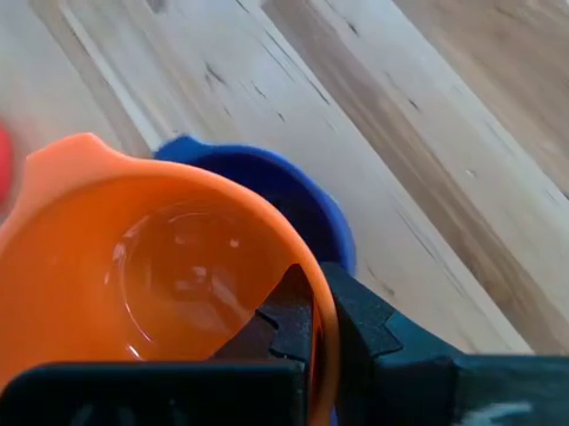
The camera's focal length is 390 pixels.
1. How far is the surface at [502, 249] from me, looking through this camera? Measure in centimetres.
The surface at [502, 249] sits about 15.1 cm away.
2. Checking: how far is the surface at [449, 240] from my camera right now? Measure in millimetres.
Maybe 157 mm.
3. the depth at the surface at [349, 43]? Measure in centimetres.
Around 17.0 cm.
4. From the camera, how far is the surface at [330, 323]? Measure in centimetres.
Approximately 8.2 cm.
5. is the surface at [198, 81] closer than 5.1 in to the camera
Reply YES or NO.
NO.
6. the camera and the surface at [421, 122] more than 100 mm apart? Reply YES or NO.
YES.
